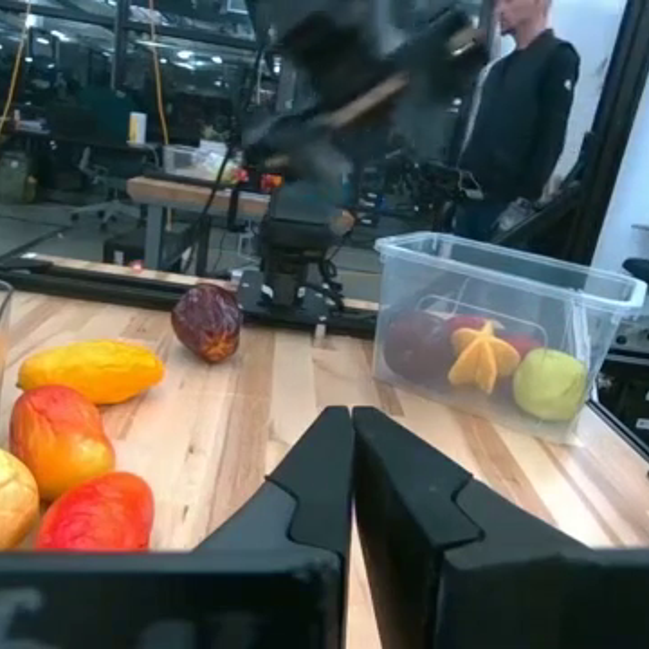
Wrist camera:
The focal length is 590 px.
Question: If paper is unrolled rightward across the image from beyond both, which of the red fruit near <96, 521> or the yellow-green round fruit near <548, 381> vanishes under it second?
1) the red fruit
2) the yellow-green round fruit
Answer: 2) the yellow-green round fruit

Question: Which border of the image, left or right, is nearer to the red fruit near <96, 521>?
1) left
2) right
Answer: 1) left

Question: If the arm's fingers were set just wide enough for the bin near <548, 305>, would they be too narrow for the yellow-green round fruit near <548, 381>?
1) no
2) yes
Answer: 1) no

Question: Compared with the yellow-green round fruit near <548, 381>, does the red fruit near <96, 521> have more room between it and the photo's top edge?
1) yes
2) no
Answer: 1) yes

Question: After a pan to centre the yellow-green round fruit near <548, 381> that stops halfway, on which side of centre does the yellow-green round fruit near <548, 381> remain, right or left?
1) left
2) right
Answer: 2) right

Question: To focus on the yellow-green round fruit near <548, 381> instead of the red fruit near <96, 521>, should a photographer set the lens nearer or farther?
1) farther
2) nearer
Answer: 1) farther

